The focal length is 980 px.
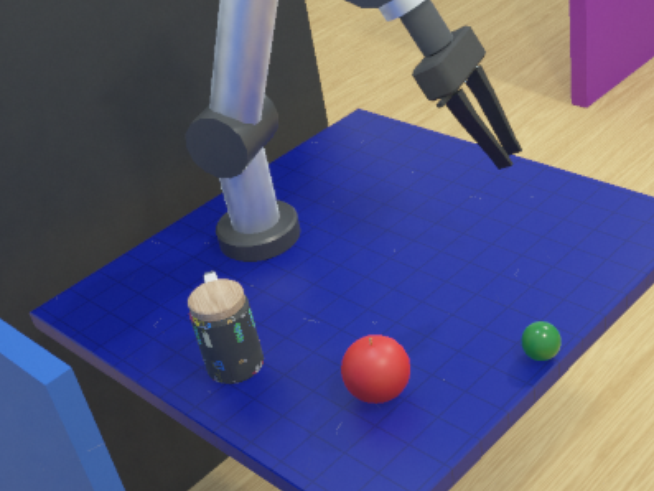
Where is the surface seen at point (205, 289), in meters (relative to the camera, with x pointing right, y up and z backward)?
(-0.150, -0.054, -1.211)

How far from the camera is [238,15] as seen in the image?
4.066 feet

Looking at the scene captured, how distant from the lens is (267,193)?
143.4cm

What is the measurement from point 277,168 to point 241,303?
1.728 ft

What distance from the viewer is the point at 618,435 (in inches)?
73.74

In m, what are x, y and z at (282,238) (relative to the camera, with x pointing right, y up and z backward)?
(-0.065, 0.010, -1.444)

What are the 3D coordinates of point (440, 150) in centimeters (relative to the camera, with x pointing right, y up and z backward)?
(19.1, 15.8, -163.4)

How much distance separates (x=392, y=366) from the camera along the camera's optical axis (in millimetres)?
1120

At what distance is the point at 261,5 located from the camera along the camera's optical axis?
4.039ft

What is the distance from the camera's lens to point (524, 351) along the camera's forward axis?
1166 mm

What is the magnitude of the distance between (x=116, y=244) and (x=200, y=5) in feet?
1.367

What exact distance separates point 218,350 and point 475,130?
0.417m

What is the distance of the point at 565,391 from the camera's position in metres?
1.998

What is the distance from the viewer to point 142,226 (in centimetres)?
167.7

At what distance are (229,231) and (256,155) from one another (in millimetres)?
137

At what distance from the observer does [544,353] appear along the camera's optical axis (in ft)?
3.762
